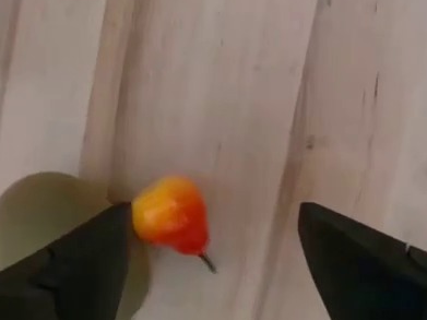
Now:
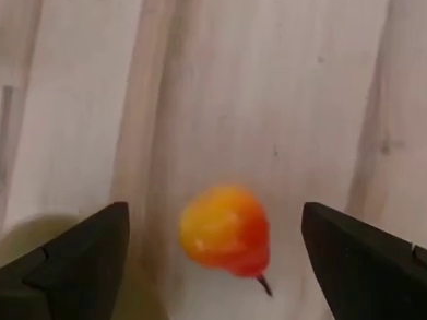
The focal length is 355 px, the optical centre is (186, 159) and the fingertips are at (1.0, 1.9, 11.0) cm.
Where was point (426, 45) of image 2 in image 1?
[345, 57]
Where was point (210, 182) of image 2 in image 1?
[162, 171]
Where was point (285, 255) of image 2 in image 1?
[227, 236]
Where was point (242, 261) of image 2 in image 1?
[180, 240]
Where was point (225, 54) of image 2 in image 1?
[175, 62]
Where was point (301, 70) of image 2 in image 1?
[240, 77]
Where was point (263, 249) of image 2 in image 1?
[203, 228]
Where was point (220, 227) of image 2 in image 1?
[168, 211]
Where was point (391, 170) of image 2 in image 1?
[316, 164]
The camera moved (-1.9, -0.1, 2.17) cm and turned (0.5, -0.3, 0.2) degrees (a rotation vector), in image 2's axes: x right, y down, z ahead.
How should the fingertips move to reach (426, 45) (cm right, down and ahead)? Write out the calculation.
In image 1: (345, 57)
Lens distortion: small
Corrected for the turn = (345, 57) rotated by (-0.5, 0.3, -0.2) degrees = (346, 60)
Parallax in x = 346 - 426 = -80 px
Pixels from centre = 346 - 186 = 160 px
Depth = (focal length * move right - pixels from centre * move ahead) / parallax = (355 * (-1.9) - 160 * 2.17) / (-80) = (-674.5 - 347.2) / (-80) = -1021.7 / (-80) = 12.8 cm
Right of the camera ~ 8.8 cm
Down from the camera ~ -4.2 cm
From the fingertips = (right, down, depth) - fingertips = (8.8, -4.2, 12.8) - (1.0, 1.9, 11.0) = (7.8, -6.1, 1.8) cm
Between the fingers? no
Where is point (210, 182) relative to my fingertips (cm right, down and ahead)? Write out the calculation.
In image 1: (162, 171)
Lens distortion: small
Corrected for the turn = (162, 171) rotated by (-0.5, 0.3, -0.2) degrees = (164, 174)
Parallax in x = 164 - 210 = -46 px
Pixels from centre = 164 - 186 = -22 px
Depth = (focal length * move right - pixels from centre * move ahead) / parallax = (355 * (-1.9) - (-22) * 2.17) / (-46) = (-674.5 - (-47.74)) / (-46) = -626.76 / (-46) = 13.6 cm
Right of the camera = (x - centre x) * depth / focal length = (210 - 186) * 13.6 / 355 = 0.9 cm
Down from the camera = (y - centre y) * depth / focal length = (182 - 159) * 13.6 / 355 = 0.9 cm
From the fingertips = (right, down, depth) - fingertips = (0.9, 0.9, 13.6) - (1.0, 1.9, 11.0) = (-0.1, -1.0, 2.6) cm
Between the fingers? no
